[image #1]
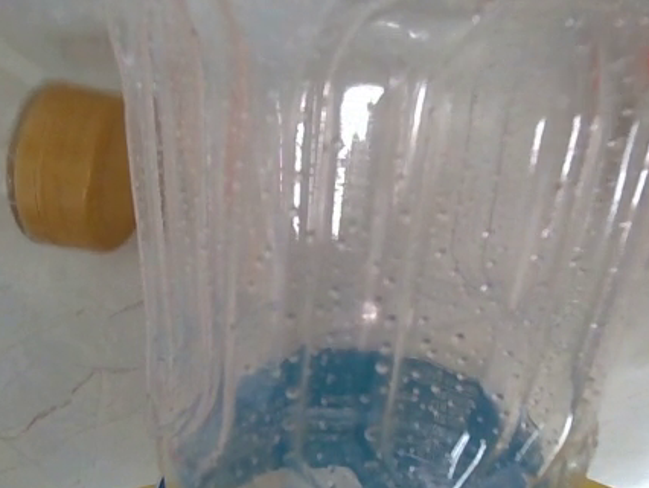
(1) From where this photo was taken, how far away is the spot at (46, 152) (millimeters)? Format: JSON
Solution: {"value_mm": 134}
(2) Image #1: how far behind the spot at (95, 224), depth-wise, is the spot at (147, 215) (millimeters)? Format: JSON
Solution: {"value_mm": 24}
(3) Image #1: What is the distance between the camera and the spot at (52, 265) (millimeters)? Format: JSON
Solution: {"value_mm": 177}
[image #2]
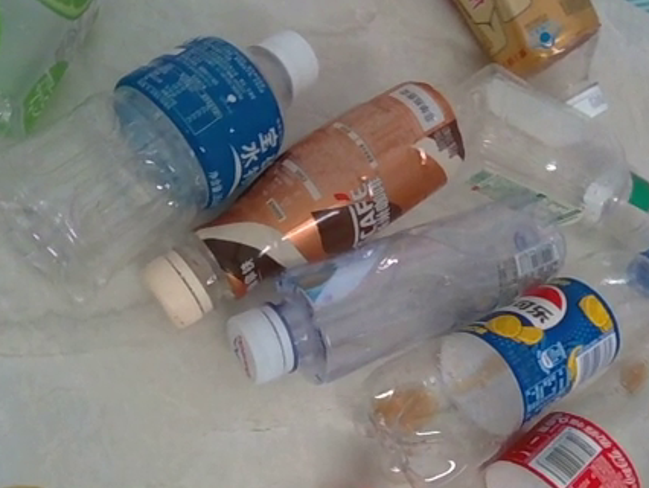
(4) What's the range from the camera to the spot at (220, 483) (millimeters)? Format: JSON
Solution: {"value_mm": 267}
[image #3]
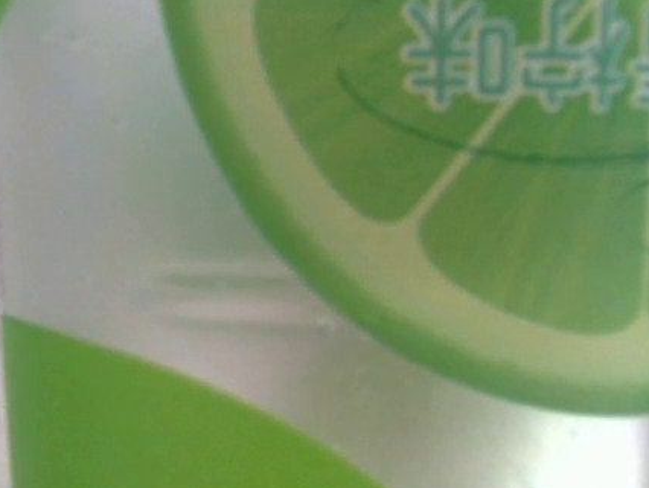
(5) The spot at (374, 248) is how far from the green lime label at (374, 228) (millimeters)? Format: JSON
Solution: {"value_mm": 2}
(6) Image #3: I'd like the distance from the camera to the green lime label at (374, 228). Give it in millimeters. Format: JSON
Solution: {"value_mm": 54}
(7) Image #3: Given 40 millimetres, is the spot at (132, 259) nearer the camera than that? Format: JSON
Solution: {"value": false}
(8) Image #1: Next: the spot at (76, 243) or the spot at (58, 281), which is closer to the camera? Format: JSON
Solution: {"value": "spot at (76, 243)"}
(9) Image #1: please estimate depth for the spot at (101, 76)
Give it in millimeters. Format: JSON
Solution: {"value_mm": 179}
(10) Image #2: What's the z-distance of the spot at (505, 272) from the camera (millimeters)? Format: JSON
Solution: {"value_mm": 296}
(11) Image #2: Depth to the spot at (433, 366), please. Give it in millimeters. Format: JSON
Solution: {"value_mm": 271}
